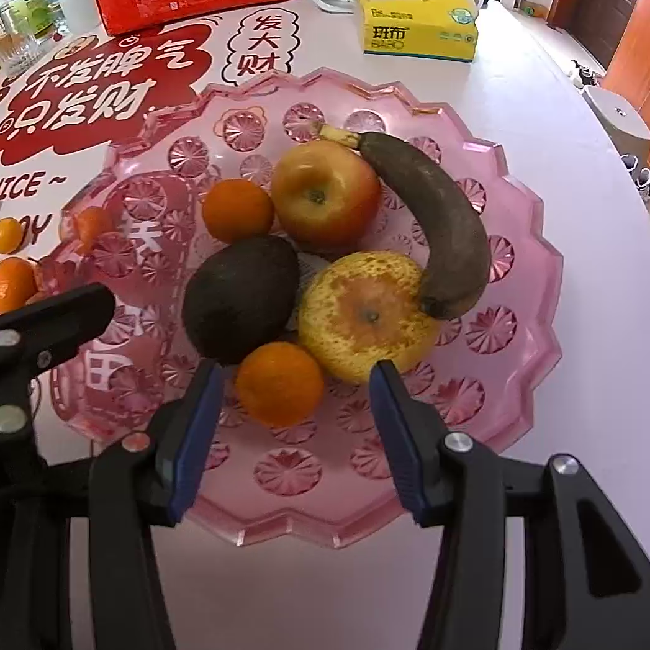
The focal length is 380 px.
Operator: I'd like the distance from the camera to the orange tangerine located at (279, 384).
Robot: ~15.8 centimetres
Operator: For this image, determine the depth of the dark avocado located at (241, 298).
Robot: ~17.9 centimetres
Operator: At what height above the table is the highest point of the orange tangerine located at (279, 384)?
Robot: ~5.3 centimetres
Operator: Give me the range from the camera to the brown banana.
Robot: ~14.9 centimetres
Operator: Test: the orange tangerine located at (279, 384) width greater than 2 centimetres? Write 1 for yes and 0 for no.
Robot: 1
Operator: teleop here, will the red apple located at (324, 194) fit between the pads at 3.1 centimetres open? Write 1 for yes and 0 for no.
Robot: 0
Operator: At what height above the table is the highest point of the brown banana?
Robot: ~8.0 centimetres
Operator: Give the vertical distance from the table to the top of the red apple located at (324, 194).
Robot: ~6.6 centimetres
